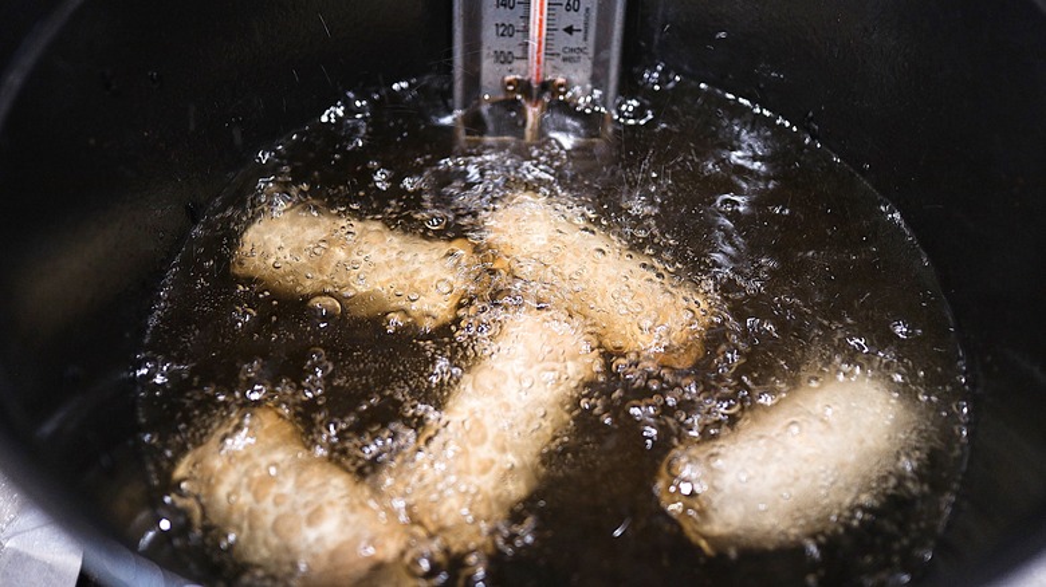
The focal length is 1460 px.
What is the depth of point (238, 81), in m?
0.589
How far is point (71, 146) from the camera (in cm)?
50.6
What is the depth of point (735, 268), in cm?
57.6
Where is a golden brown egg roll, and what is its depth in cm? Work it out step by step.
Location: (791, 468)
Endpoints: (671, 513), (917, 420)
Span in pixels = sqrt((917 - 671)^2 + (513 - 420)^2) = 263 px
Physical span: about 9.3 cm
Distance from the camera = focal length * physical span / span in pixels = 1460 * 9.3 / 263 = 51.6 cm
